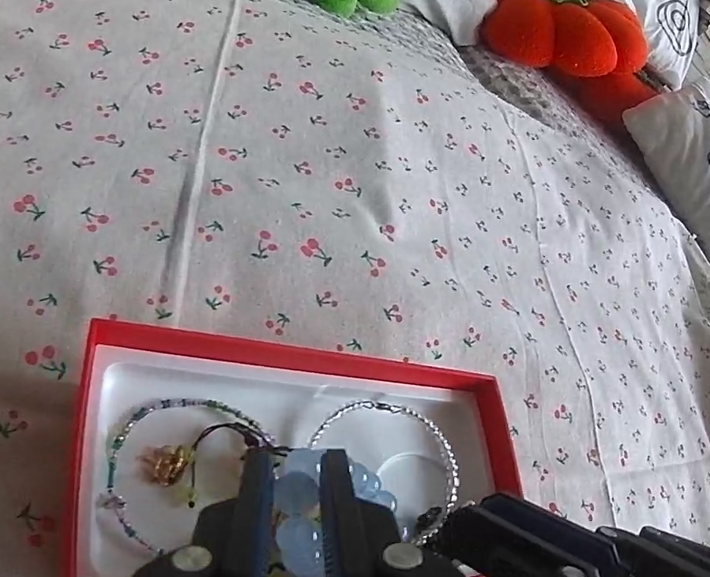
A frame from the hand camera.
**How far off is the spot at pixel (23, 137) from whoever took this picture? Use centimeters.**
22.3 cm

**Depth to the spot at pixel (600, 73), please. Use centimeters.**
67.6 cm

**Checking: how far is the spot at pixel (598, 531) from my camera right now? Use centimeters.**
13.6 cm

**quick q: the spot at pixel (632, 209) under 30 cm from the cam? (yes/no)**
No

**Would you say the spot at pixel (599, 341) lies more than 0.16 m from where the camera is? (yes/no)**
Yes

